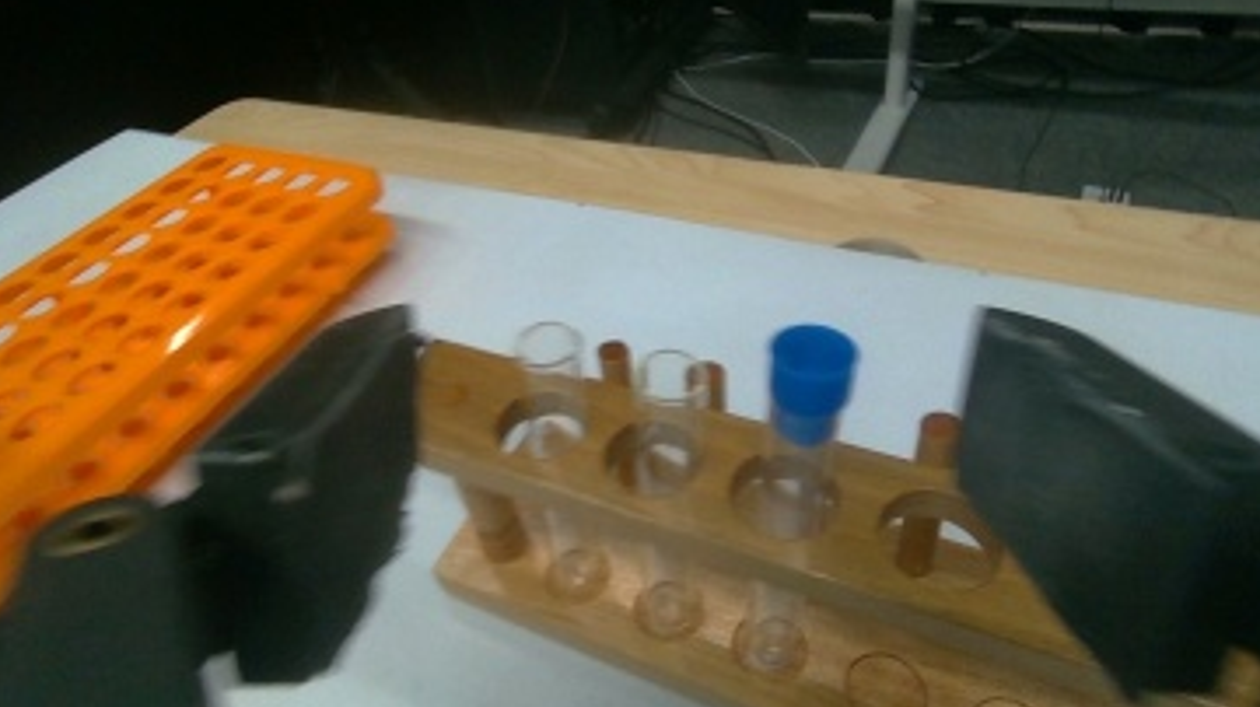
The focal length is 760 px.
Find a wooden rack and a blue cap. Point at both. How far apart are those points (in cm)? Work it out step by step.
Wooden rack: pixel (939, 638), depth: about 14.2 cm
Blue cap: pixel (817, 355), depth: about 13.8 cm
Difference in the image plane: about 5.9 cm
Depth difference = 14.2 - 13.8 = 0.4 cm
Total distance = sqrt(difference in the image plane^2 + depth difference^2) = sqrt(5.9^2 + 0.4^2) = 5.9 cm
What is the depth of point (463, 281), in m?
0.372
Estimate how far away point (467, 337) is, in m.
0.341
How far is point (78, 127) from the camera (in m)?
1.154
